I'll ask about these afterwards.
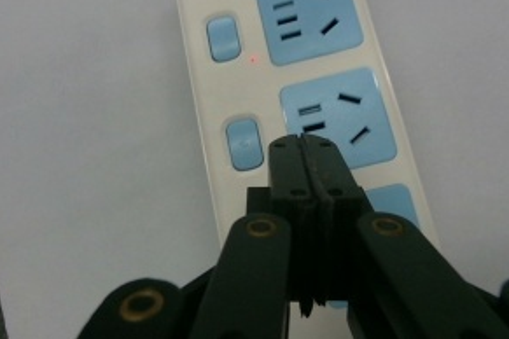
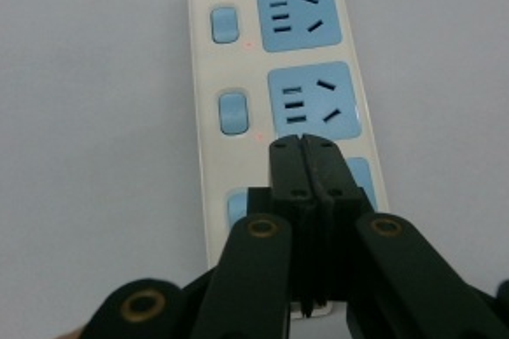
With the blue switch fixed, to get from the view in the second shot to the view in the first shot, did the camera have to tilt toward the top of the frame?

no

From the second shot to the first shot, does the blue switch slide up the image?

yes

